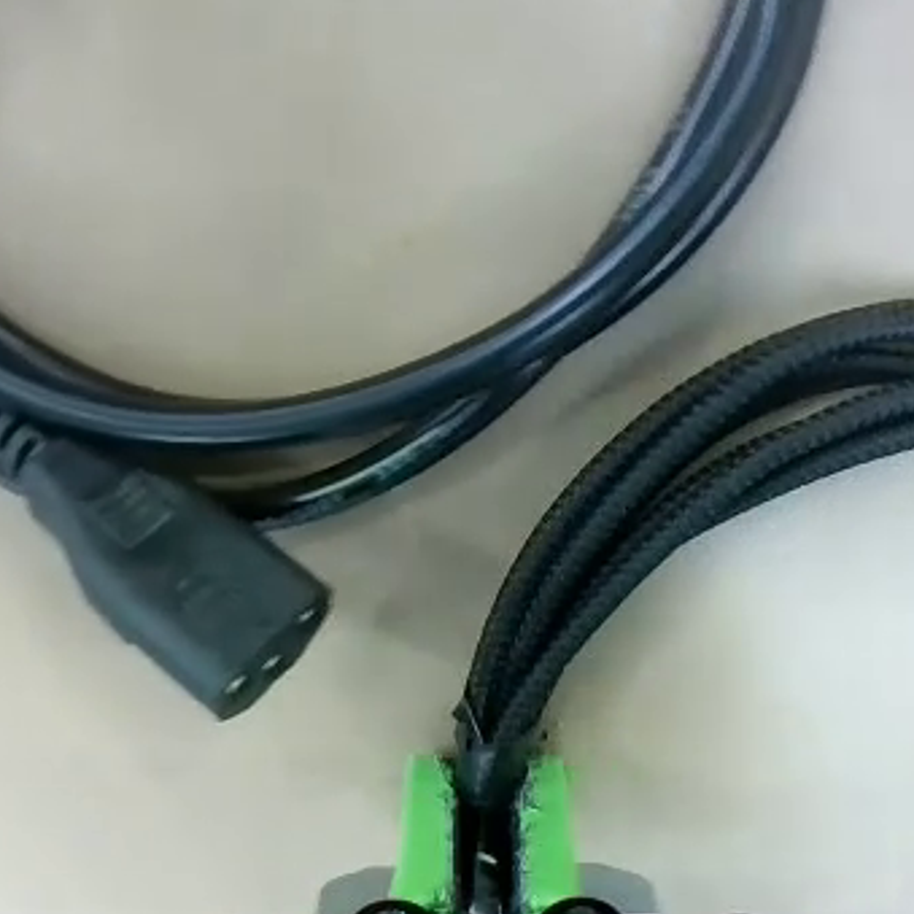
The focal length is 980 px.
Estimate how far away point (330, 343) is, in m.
0.139
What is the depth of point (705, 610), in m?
0.152
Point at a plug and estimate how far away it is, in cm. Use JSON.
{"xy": [184, 575], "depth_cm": 12.5}
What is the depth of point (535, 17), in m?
0.122
